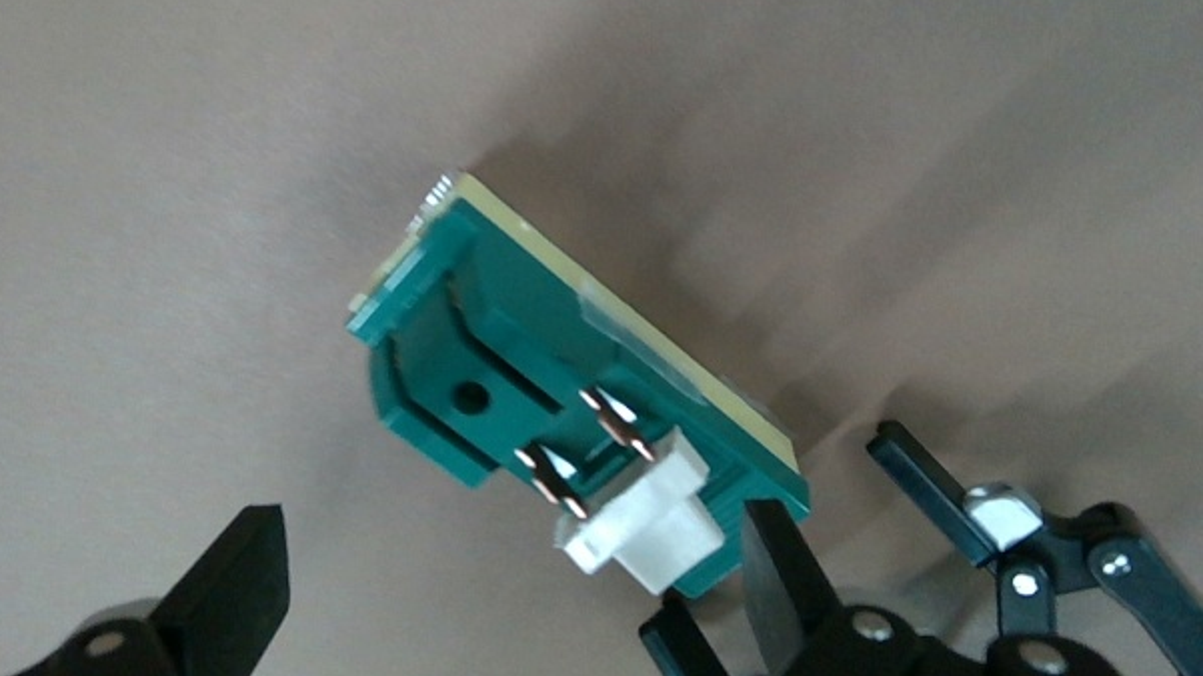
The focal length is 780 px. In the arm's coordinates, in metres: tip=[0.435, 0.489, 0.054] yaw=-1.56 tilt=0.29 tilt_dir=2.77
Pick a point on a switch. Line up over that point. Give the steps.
Switch: at (525, 351)
Where the gripper would land: (525, 474)
Offset right in the picture ≈ 0.001 m
Offset up in the picture ≈ 0.034 m
Picture right, in the arm's axes = (cos(yaw), sin(yaw)) = (cos(-1.56), sin(-1.56)) = (0.011, -1.000)
Picture up, in the arm's axes = (-sin(yaw), cos(yaw)) = (1.000, 0.011)
Move = offset right × picture right + offset up × picture up = 0.001 × (0.011, -1.000) + 0.034 × (1.000, 0.011) = (0.034, -0.001) m
Goal = tip + move = (0.435, 0.489) + (0.034, -0.001) = (0.469, 0.488) m
Distance to move = √(0.034² + (-0.001)²) = 0.034 m
Lined up before moving (within 0.02 m)? 0.034 ≥ 0.02, so no
